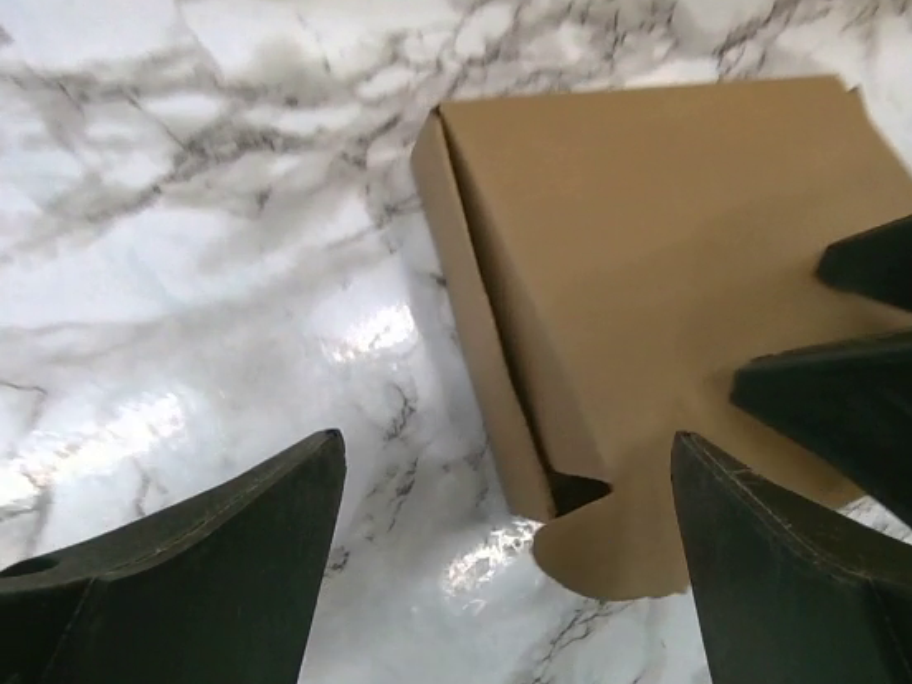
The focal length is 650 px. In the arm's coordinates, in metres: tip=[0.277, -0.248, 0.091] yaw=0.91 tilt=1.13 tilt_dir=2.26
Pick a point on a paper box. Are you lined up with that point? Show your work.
Paper box: pixel (661, 260)
Going straight down, the gripper lands at: (419, 464)
Gap right in the image ≈ 0.059 m
Gap up in the image ≈ 0.061 m
Image right, in the arm's axes = (cos(yaw), sin(yaw)) = (cos(0.91), sin(0.91)) = (0.614, 0.790)
Image up, in the arm's axes = (-sin(yaw), cos(yaw)) = (-0.790, 0.614)
Move = gap right × image right + gap up × image up = 0.059 × (0.614, 0.790) + 0.061 × (-0.790, 0.614) = (-0.012, 0.084) m
Goal = tip + move = (0.277, -0.248) + (-0.012, 0.084) = (0.265, -0.164) m
Length of the move = √((-0.012)² + 0.084²) = 0.085 m
Lined up (within 0.02 m)? 0.085 ≥ 0.02, so no
